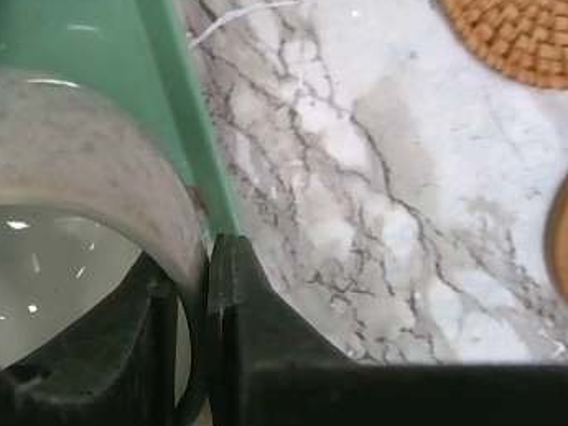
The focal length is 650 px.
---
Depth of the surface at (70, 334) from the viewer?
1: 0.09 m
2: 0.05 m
1
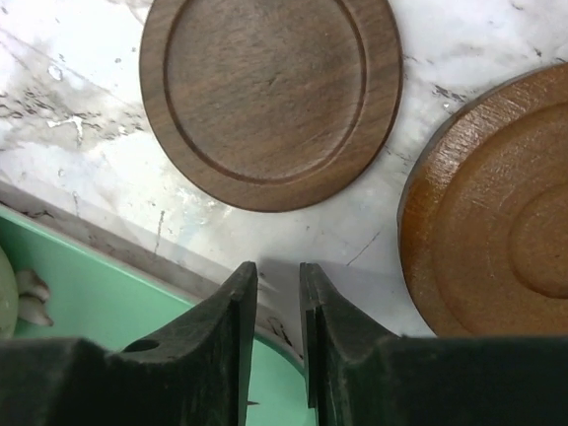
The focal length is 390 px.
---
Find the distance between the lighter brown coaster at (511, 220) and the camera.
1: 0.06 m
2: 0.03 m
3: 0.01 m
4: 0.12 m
4
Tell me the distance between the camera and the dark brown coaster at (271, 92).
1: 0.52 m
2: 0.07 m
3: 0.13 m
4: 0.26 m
3
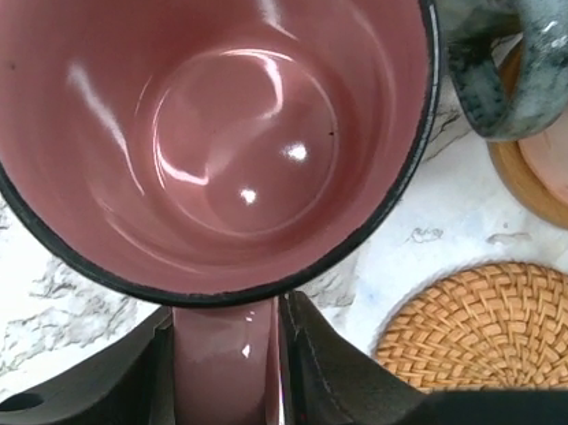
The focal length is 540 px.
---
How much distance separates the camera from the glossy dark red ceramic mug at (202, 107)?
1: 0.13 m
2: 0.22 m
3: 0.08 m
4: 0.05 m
1
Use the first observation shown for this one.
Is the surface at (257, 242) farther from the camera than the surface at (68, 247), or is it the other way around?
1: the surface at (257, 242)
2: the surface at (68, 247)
1
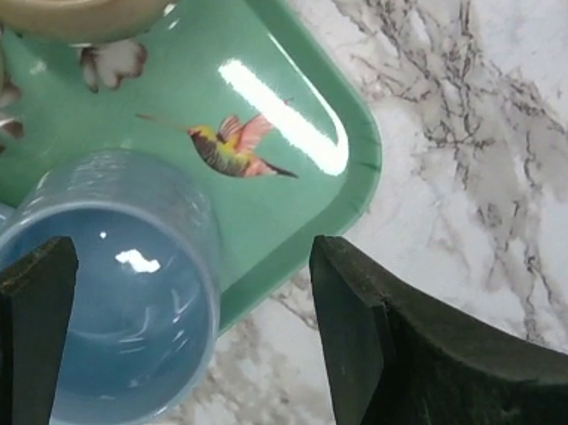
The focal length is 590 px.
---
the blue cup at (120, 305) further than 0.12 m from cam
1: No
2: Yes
2
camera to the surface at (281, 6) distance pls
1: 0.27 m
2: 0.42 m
1
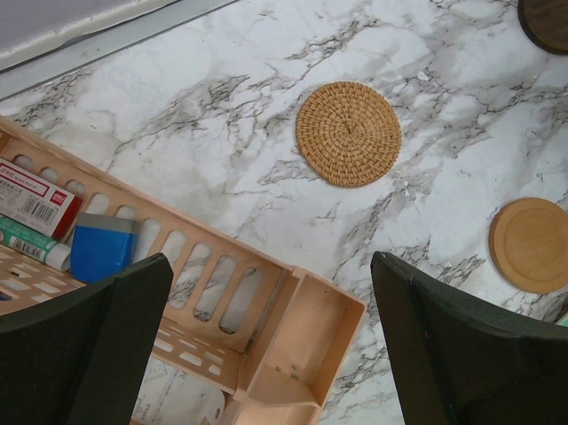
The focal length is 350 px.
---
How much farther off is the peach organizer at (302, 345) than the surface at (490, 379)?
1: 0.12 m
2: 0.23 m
2
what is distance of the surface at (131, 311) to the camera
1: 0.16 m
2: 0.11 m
2
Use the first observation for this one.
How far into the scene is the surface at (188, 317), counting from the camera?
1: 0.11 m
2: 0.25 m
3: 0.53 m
1
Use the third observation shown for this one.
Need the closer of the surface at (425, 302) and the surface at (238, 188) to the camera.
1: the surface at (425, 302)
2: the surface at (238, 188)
2
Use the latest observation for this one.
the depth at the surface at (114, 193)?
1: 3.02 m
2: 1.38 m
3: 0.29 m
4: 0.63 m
3
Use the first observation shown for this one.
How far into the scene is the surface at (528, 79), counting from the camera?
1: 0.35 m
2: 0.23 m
2
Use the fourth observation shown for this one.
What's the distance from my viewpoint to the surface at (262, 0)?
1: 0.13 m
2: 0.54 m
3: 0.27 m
3
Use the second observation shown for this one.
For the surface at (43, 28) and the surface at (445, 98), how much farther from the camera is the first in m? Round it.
0.02 m
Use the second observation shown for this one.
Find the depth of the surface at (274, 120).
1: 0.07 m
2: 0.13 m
2
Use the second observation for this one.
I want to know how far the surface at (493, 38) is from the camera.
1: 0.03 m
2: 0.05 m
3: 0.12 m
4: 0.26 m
3
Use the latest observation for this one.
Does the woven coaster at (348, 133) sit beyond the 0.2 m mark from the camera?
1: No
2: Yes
2
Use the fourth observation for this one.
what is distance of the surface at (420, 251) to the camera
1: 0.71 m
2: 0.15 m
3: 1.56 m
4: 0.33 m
4
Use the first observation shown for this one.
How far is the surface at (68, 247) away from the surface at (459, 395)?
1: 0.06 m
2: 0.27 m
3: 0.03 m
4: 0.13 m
4
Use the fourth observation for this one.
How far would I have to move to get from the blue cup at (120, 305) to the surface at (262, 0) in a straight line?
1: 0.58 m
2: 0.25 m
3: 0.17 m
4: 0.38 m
3
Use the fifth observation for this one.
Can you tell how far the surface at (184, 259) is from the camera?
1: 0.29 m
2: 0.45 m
1
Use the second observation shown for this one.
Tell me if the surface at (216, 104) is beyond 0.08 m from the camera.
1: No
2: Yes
2
